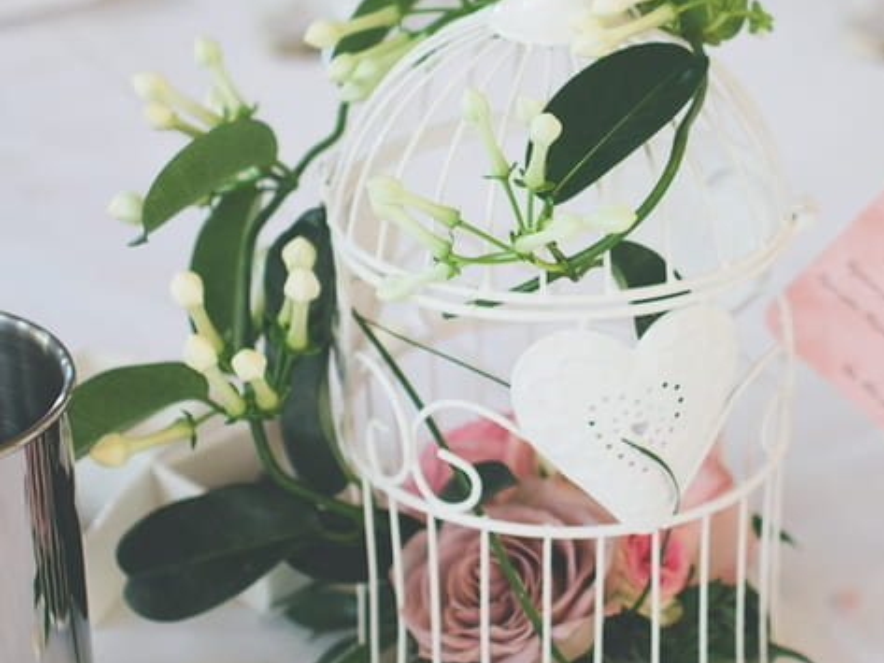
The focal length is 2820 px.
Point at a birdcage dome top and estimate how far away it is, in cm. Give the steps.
Position in the image: (550, 161)
Endpoints: (337, 154), (782, 169)
Size in pixels = sqrt((782 - 337)^2 + (169 - 154)^2) = 445 px
Actual size: about 13.8 cm
Distance from the camera = focal length * actual size / size in pixels = 2820 * 13.8 / 445 = 87.5 cm
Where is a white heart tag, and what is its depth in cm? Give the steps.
Position in the image: (628, 408)
Endpoints: (539, 451), (735, 359)
Size in pixels = sqrt((735 - 539)^2 + (451 - 359)^2) = 217 px
Actual size: about 6.5 cm
Distance from the camera = focal length * actual size / size in pixels = 2820 * 6.5 / 217 = 84.5 cm
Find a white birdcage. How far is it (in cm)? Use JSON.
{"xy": [557, 393], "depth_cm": 83.4}
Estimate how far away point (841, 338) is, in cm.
94.5
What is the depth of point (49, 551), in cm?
83.1
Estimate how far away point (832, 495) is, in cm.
105.3
